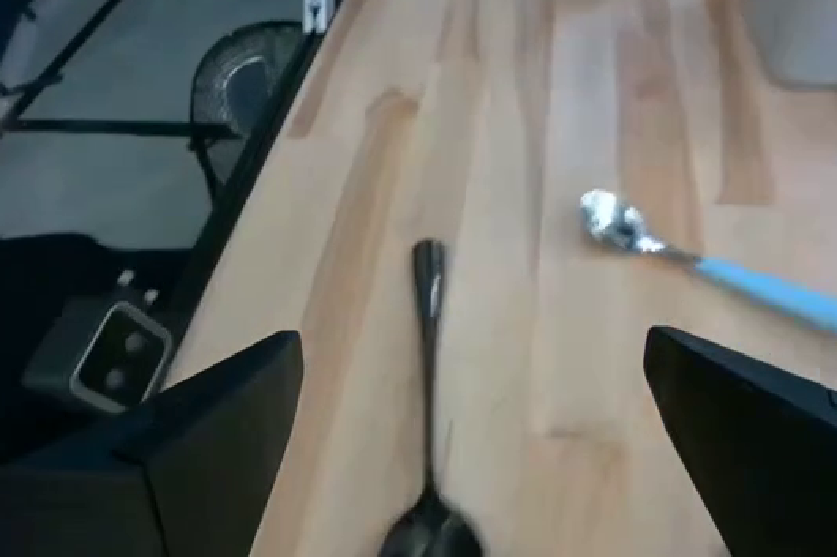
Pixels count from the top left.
- alignment move for the black spoon at pixel (431, 532)? [meters]
- Left 0.013 metres, down 0.112 metres.
- Along the approach vector, what's the offset from the TCP to the black spoon at pixel (431, 532)? [meters]
- 0.056 metres.
